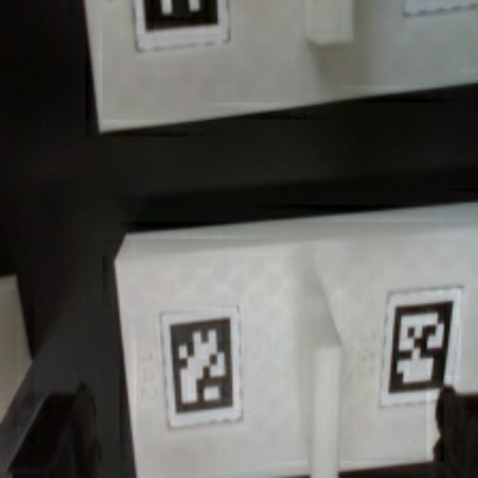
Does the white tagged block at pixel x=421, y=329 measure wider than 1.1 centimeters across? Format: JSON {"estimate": true}
